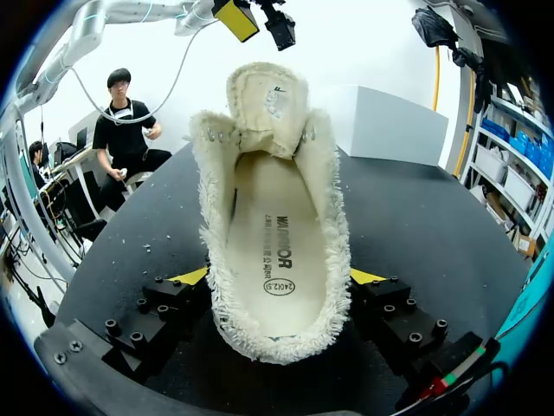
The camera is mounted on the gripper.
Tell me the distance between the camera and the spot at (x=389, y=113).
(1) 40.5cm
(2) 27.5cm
2
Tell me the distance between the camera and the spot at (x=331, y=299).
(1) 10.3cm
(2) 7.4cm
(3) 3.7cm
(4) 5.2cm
2
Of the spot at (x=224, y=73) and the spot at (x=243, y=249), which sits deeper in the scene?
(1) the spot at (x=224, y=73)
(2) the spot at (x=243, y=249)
1
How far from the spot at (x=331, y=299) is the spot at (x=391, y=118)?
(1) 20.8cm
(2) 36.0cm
2
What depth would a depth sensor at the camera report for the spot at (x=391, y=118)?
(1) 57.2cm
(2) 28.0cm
2
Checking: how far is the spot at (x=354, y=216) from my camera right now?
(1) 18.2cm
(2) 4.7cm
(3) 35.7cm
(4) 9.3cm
1
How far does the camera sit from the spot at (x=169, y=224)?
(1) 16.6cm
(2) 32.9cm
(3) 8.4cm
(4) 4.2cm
1
